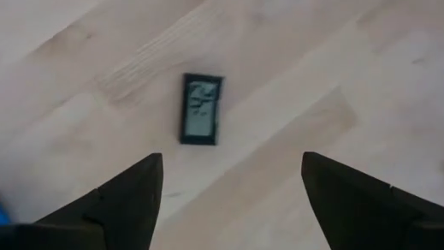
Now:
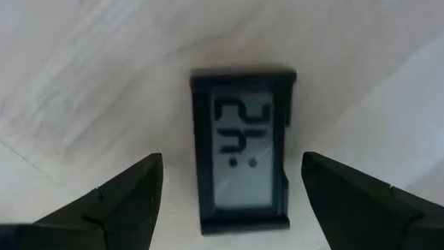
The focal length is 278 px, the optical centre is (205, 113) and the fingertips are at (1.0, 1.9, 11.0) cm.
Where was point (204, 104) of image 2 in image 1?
[187, 86]
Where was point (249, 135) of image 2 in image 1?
[204, 101]
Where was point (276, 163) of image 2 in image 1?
[212, 115]
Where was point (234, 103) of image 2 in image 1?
[199, 87]
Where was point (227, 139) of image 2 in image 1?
[194, 102]
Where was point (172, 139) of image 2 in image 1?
[169, 102]
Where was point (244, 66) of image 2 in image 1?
[205, 73]
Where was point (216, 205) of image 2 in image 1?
[187, 133]
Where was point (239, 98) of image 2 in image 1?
[202, 85]
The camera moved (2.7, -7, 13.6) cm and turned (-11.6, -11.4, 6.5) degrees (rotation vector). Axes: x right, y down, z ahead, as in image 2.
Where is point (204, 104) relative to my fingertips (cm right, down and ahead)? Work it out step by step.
Match in image 1: (187, 86)
Lens distortion: small
Without the rotation = (187, 86) rotated by (11.6, 11.4, -6.5) degrees = (237, 26)
Disparity in y = 26 - 104 = -78 px
Pixels from centre = 26 - 113 = -87 px
Depth = (focal length * move down - pixels from centre * move ahead) / disparity = (278 * (-7) - (-87) * 13.6) / (-78) = (-1946 - (-1183.2)) / (-78) = -762.8 / (-78) = 9.8 cm
Right of the camera = (x - centre x) * depth / focal length = (204 - 205) * 9.8 / 278 = 0.0 cm
Down from the camera = (y - centre y) * depth / focal length = (104 - 113) * 9.8 / 278 = -0.3 cm
Offset = (right, down, depth) - fingertips = (0.0, -0.3, 9.8) - (1.0, 1.9, 11.0) = (-1.0, -2.2, -1.2) cm
Is that point where the fingertips would close? no
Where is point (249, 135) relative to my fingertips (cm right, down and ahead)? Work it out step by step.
Match in image 1: (204, 101)
Lens distortion: small
Without the rotation = (204, 101) rotated by (11.6, 11.4, -6.5) degrees = (256, 39)
Disparity in y = 39 - 135 = -96 px
Pixels from centre = 39 - 113 = -74 px
Depth = (focal length * move down - pixels from centre * move ahead) / disparity = (278 * (-7) - (-74) * 13.6) / (-96) = (-1946 - (-1006.4)) / (-96) = -939.6 / (-96) = 9.8 cm
Right of the camera = (x - centre x) * depth / focal length = (249 - 205) * 9.8 / 278 = 1.6 cm
Down from the camera = (y - centre y) * depth / focal length = (135 - 113) * 9.8 / 278 = 0.8 cm
Offset = (right, down, depth) - fingertips = (1.6, 0.8, 9.8) - (1.0, 1.9, 11.0) = (0.6, -1.1, -1.2) cm
Is that point where the fingertips would close? maybe
